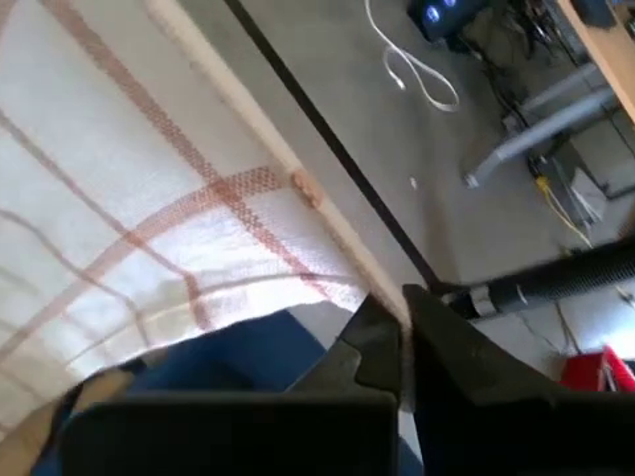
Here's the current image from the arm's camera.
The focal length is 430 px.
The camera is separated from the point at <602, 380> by 2056 mm.
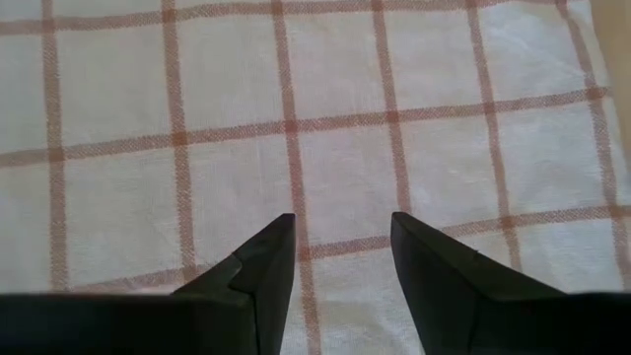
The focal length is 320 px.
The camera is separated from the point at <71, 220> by 149 mm.
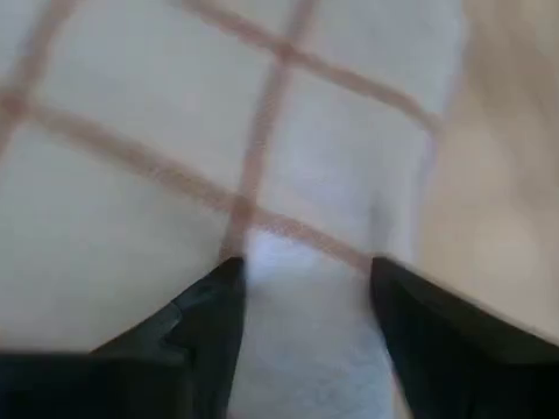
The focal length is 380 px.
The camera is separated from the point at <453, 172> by 169 mm.
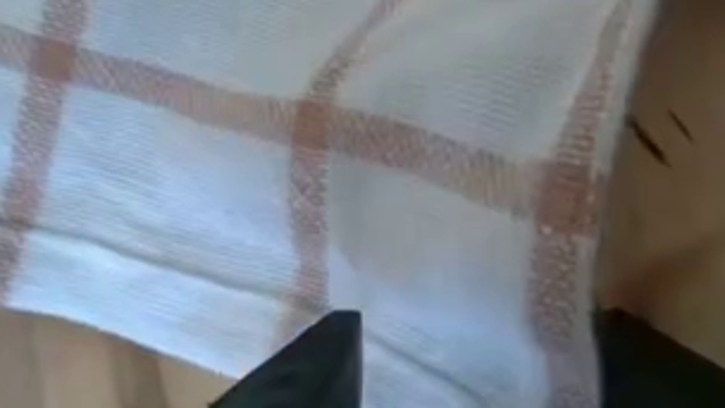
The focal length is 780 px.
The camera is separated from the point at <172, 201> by 129 mm.
